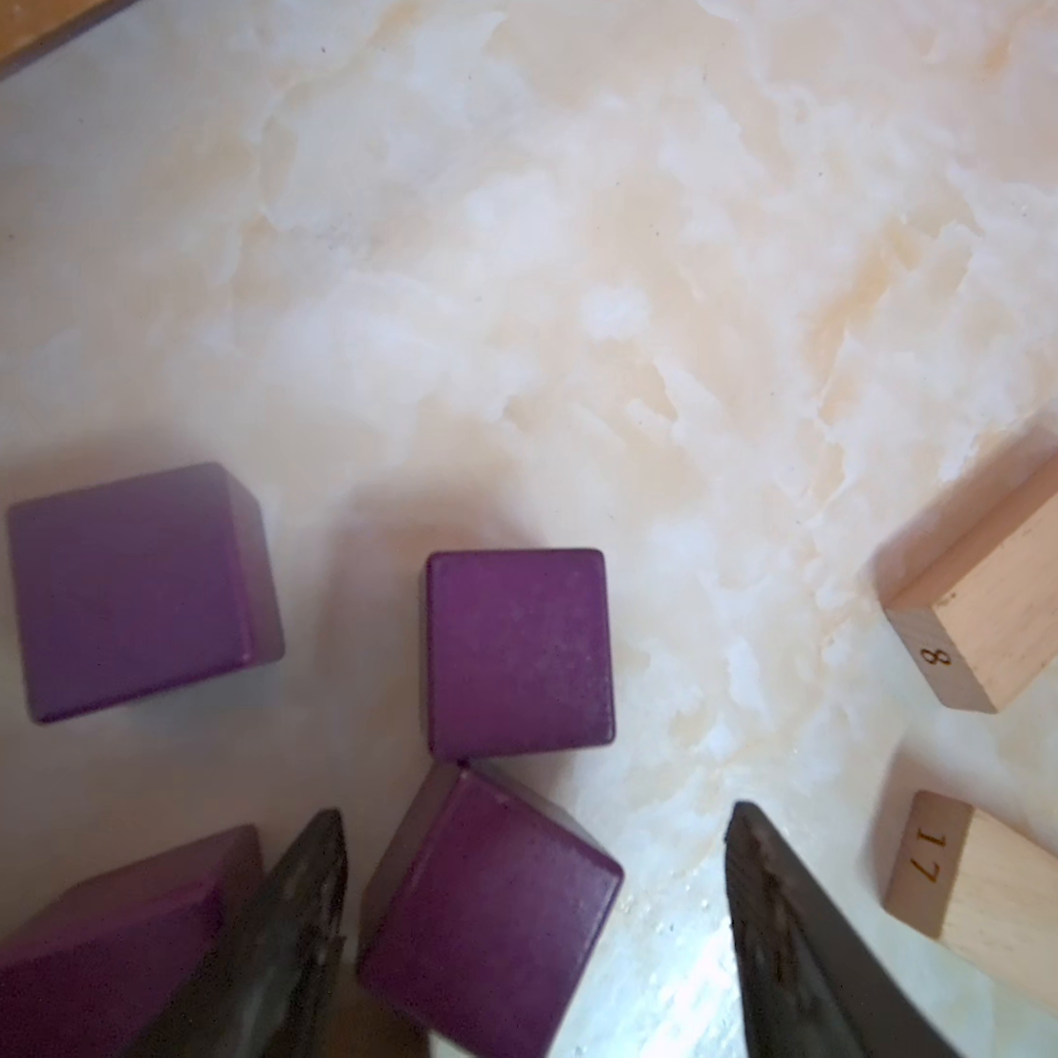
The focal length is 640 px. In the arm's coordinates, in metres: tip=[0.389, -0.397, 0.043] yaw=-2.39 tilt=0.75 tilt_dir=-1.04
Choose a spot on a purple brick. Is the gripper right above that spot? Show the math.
Purple brick: pixel (517, 610)
Going straight down, the gripper lands at: (529, 834)
Error right in the image ≈ -0.002 m
Error up in the image ≈ 0.031 m
Image right, in the arm's axes = (cos(yaw), sin(yaw)) = (cos(-2.39), sin(-2.39)) = (-0.731, -0.683)
Image up, in the arm's axes = (-sin(yaw), cos(yaw)) = (0.683, -0.731)
Move = error right × image right + error up × image up = -0.002 × (-0.731, -0.683) + 0.031 × (0.683, -0.731) = (0.023, -0.021) m
Target = tip + move = (0.389, -0.397) + (0.023, -0.021) = (0.412, -0.418) m
Distance to move = √(0.023² + (-0.021)²) = 0.031 m
Lined up (within 0.02 m)? 0.031 ≥ 0.02, so no
